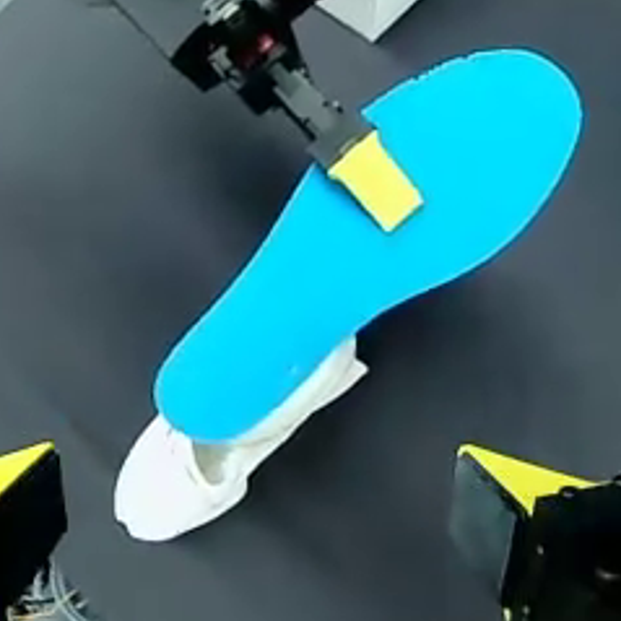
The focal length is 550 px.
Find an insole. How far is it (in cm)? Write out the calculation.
Location: (484, 131)
Edge pixels: (310, 169), (404, 302)
Span in the image = √((404 - 310)² + (302 - 169)²) = 163 px
Real span ≈ 7.3 cm
Distance = focal length · real span / span in the image = 550 · 7.3 / 163 = 24.6 cm
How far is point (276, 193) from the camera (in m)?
0.55
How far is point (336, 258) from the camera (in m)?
0.24
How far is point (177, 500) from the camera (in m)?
0.42
